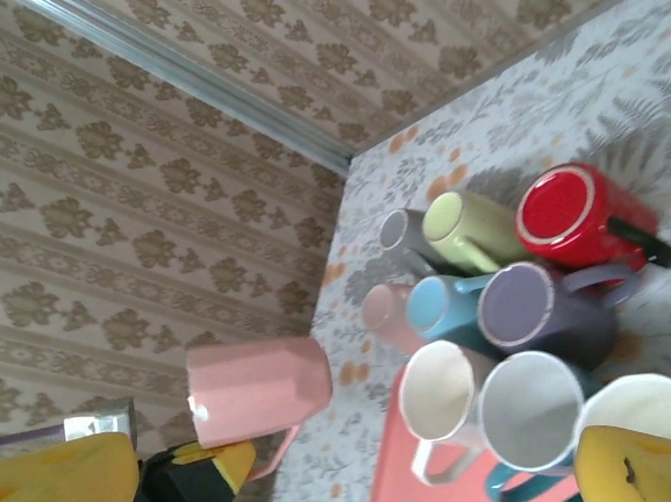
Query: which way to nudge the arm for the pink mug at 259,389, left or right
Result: Left.
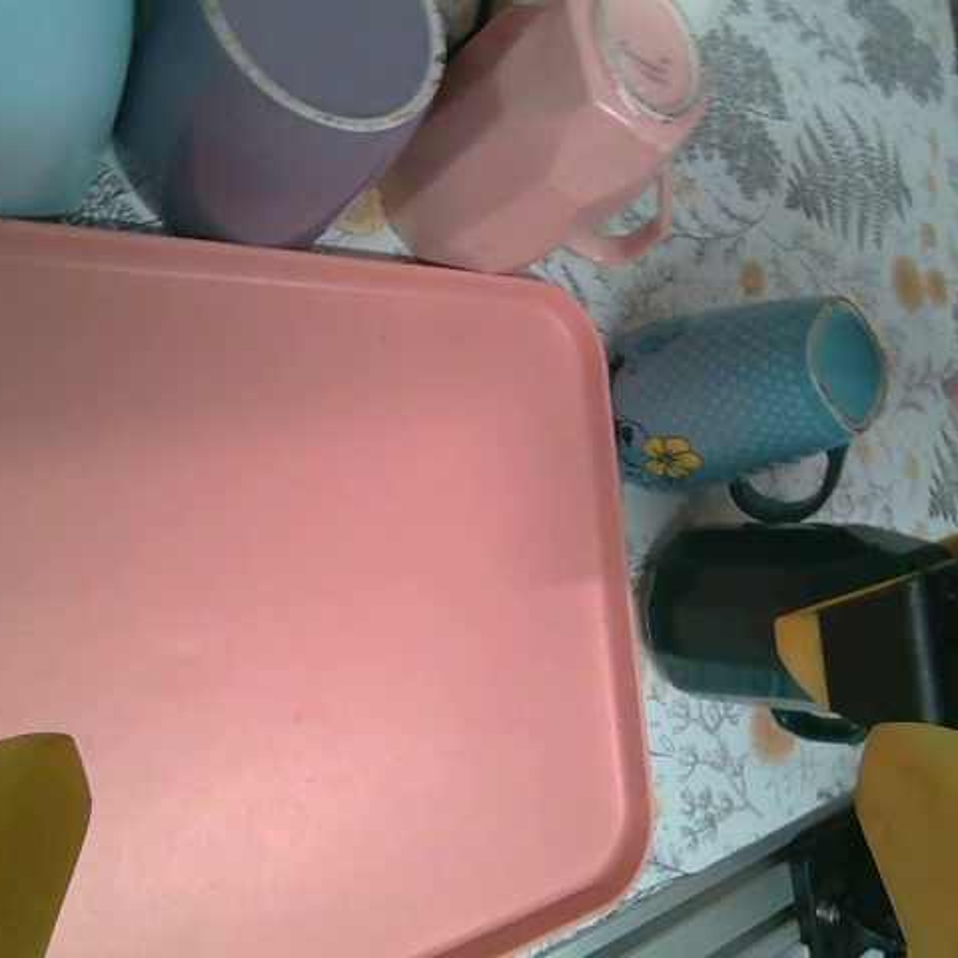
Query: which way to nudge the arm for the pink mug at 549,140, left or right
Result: Right.
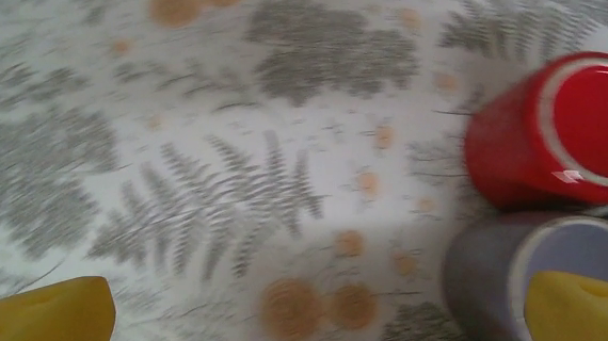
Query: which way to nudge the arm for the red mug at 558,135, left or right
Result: Right.
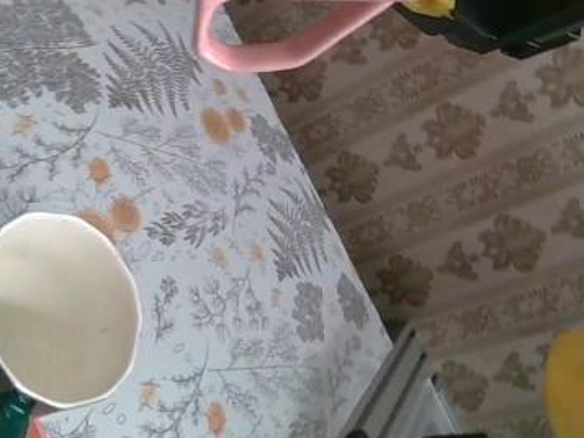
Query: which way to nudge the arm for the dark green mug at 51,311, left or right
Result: Left.
